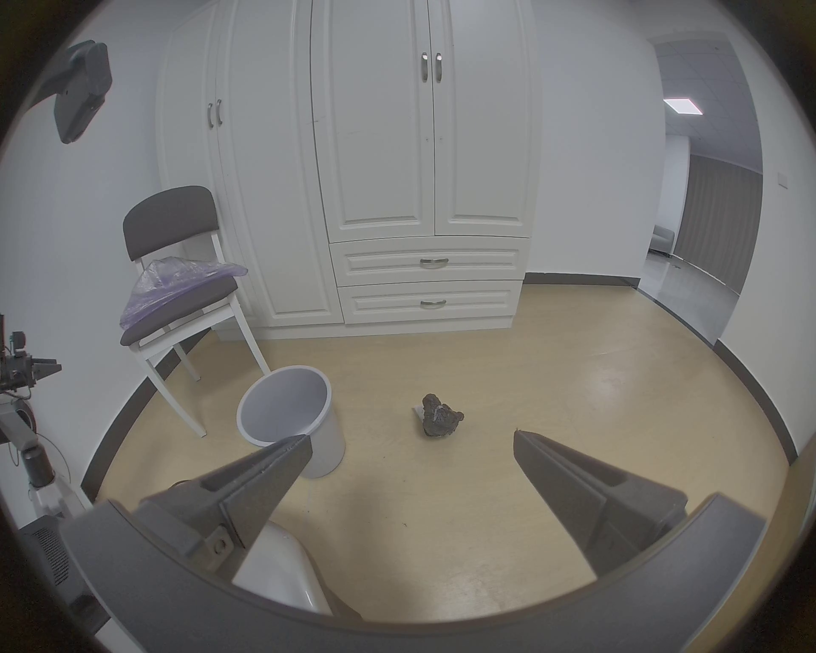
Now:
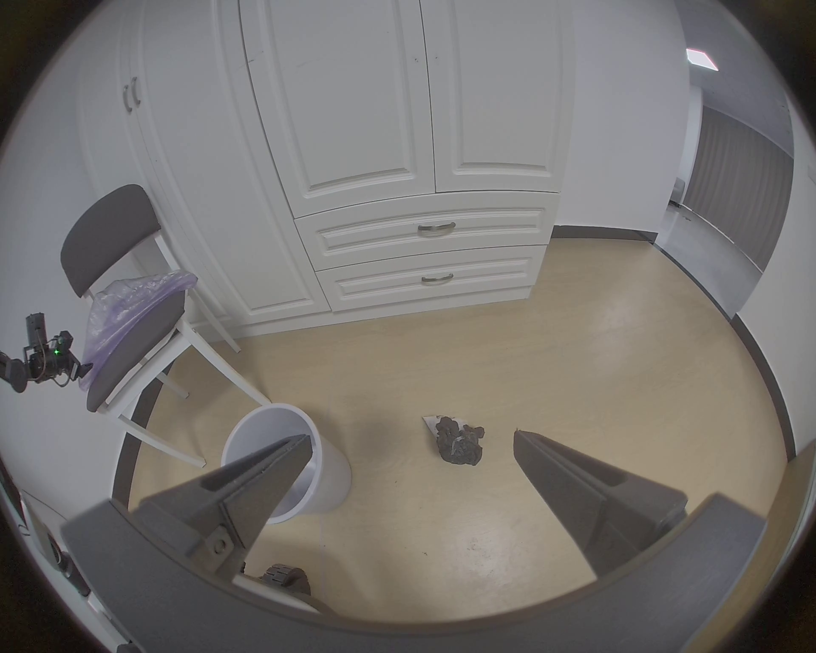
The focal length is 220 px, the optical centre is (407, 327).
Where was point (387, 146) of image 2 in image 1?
[403, 199]
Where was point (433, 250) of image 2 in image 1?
[431, 279]
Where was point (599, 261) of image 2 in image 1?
[579, 302]
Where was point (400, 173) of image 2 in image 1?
[410, 219]
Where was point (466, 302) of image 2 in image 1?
[456, 326]
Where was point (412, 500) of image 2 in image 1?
[397, 474]
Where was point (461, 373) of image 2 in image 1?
[448, 378]
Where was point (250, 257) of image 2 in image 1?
[287, 268]
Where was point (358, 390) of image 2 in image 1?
[359, 385]
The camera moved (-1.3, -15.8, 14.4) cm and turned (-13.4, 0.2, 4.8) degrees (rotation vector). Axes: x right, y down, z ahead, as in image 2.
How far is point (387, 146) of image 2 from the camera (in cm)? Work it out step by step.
Match in image 1: (403, 199)
Lens distortion: too large to triangulate
Estimated depth: about 43.6 cm
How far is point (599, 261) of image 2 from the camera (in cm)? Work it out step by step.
Match in image 1: (579, 302)
Lens distortion: too large to triangulate
Estimated depth: about 102.3 cm
